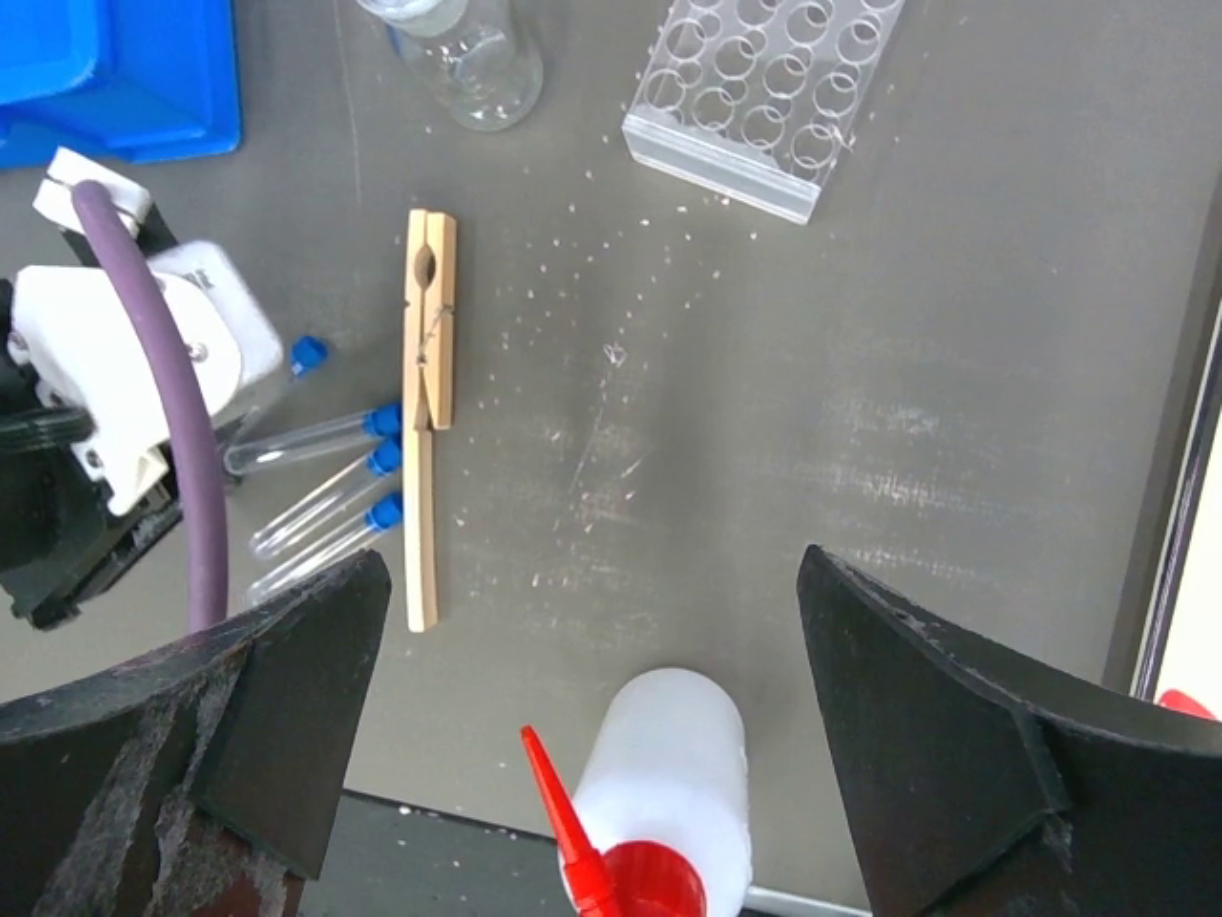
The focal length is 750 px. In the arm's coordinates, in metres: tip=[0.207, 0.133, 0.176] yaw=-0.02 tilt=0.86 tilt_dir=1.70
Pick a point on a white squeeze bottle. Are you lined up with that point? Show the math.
White squeeze bottle: at (652, 831)
Going straight down, the gripper lands at: (665, 505)
Gap right in the image ≈ 0.007 m
Gap up in the image ≈ -0.084 m
Image right, in the arm's axes = (cos(yaw), sin(yaw)) = (cos(-0.02), sin(-0.02)) = (1.000, -0.020)
Image up, in the arm's axes = (-sin(yaw), cos(yaw)) = (0.020, 1.000)
Move = gap right × image right + gap up × image up = 0.007 × (1.000, -0.020) + (-0.084) × (0.020, 1.000) = (0.005, -0.084) m
Target = tip + move = (0.207, 0.133) + (0.005, -0.084) = (0.212, 0.049) m
Length of the move = √(0.005² + (-0.084)²) = 0.084 m
Lined up (within 0.02 m)? 0.084 ≥ 0.02, so no
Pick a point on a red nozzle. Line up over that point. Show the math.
Red nozzle: at (592, 887)
Going straight down, the gripper lands at: (665, 505)
Gap right in the image ≈ -0.004 m
Gap up in the image ≈ -0.083 m
Image right, in the arm's axes = (cos(yaw), sin(yaw)) = (cos(-0.02), sin(-0.02)) = (1.000, -0.020)
Image up, in the arm's axes = (-sin(yaw), cos(yaw)) = (0.020, 1.000)
Move = gap right × image right + gap up × image up = -0.004 × (1.000, -0.020) + (-0.083) × (0.020, 1.000) = (-0.006, -0.083) m
Target = tip + move = (0.207, 0.133) + (-0.006, -0.083) = (0.201, 0.050) m
Length of the move = √((-0.006)² + (-0.083)²) = 0.083 m
Already lined up (within 0.02 m)? 0.083 ≥ 0.02, so no
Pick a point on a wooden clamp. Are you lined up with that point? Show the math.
Wooden clamp: at (430, 230)
Going straight down, the gripper lands at: (665, 505)
Gap right in the image ≈ -0.095 m
Gap up in the image ≈ 0.113 m
Image right, in the arm's axes = (cos(yaw), sin(yaw)) = (cos(-0.02), sin(-0.02)) = (1.000, -0.020)
Image up, in the arm's axes = (-sin(yaw), cos(yaw)) = (0.020, 1.000)
Move = gap right × image right + gap up × image up = -0.095 × (1.000, -0.020) + 0.113 × (0.020, 1.000) = (-0.093, 0.115) m
Target = tip + move = (0.207, 0.133) + (-0.093, 0.115) = (0.114, 0.248) m
Length of the move = √((-0.093)² + 0.115²) = 0.148 m
Lined up (within 0.02 m)? 0.148 ≥ 0.02, so no
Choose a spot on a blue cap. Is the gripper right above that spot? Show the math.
Blue cap: at (384, 514)
Going straight down, the gripper lands at: (665, 505)
Gap right in the image ≈ -0.120 m
Gap up in the image ≈ -0.005 m
Image right, in the arm's axes = (cos(yaw), sin(yaw)) = (cos(-0.02), sin(-0.02)) = (1.000, -0.020)
Image up, in the arm's axes = (-sin(yaw), cos(yaw)) = (0.020, 1.000)
Move = gap right × image right + gap up × image up = -0.120 × (1.000, -0.020) + (-0.005) × (0.020, 1.000) = (-0.120, -0.003) m
Target = tip + move = (0.207, 0.133) + (-0.120, -0.003) = (0.087, 0.130) m
Length of the move = √((-0.120)² + (-0.003)²) = 0.120 m
Lined up (within 0.02 m)? 0.120 ≥ 0.02, so no
